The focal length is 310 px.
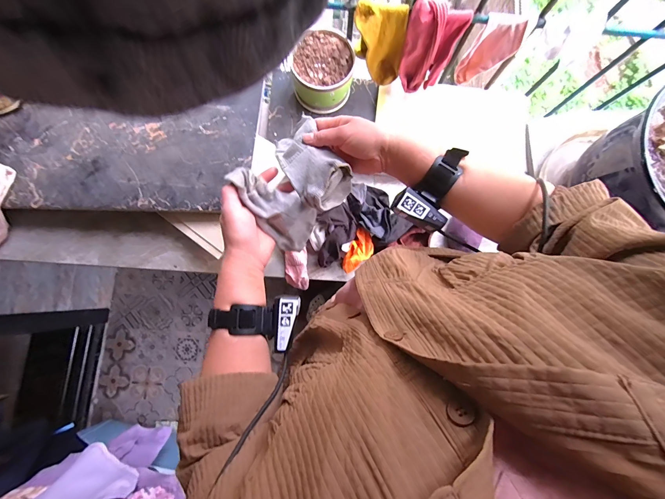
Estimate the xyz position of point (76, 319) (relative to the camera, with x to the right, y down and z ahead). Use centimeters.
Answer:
(-106.6, 29.2, 127.5)

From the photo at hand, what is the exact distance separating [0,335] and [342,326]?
1.690 m

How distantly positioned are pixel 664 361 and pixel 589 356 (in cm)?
3.5

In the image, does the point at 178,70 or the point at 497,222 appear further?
the point at 178,70

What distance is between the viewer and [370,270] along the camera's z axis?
1.200 ft

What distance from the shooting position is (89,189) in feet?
2.062

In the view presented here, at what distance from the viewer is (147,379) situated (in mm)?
1312

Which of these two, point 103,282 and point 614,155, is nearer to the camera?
point 614,155

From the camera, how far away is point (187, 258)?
0.672m

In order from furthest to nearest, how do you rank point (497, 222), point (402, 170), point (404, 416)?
point (402, 170) > point (497, 222) > point (404, 416)

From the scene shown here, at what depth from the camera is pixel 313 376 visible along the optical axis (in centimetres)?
27.7

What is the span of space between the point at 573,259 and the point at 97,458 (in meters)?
0.985

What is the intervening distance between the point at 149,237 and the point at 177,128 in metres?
0.249

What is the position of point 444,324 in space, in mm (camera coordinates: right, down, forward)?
(84, 57, 231)

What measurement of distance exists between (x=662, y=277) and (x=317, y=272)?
1.765 feet

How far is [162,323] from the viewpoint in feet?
4.394

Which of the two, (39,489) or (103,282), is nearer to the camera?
(39,489)

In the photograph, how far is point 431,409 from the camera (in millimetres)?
187

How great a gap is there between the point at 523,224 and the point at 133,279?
4.972 feet

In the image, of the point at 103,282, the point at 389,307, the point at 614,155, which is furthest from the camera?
the point at 103,282

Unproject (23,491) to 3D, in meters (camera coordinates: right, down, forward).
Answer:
(-0.632, 0.494, 0.625)

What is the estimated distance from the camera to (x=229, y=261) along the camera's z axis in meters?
0.372

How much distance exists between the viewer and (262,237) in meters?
0.416
